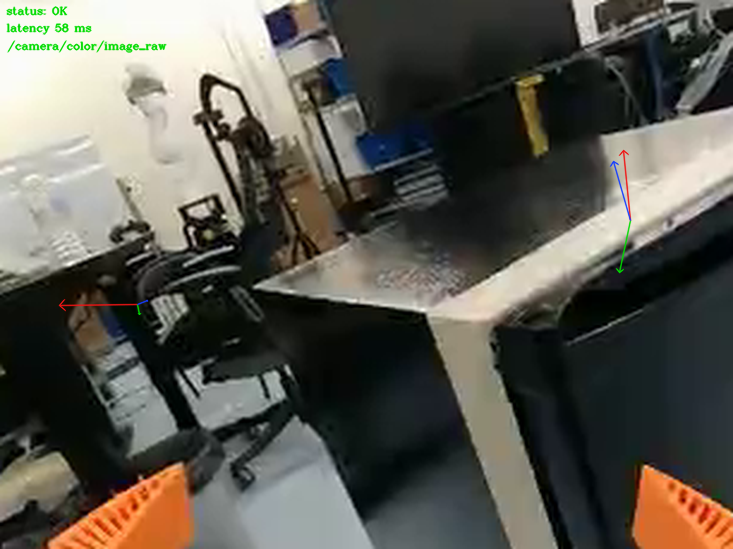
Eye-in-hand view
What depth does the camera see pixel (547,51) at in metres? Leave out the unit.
2.95

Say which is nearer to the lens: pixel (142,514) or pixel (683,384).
pixel (142,514)

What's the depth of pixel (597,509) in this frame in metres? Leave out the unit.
0.25

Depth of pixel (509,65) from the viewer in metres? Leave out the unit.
3.10

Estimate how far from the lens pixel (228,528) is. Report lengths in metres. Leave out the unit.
1.44

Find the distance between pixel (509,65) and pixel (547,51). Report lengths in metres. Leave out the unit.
0.22

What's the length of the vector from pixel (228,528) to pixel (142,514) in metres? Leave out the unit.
1.45

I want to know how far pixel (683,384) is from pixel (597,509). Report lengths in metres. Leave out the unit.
0.08

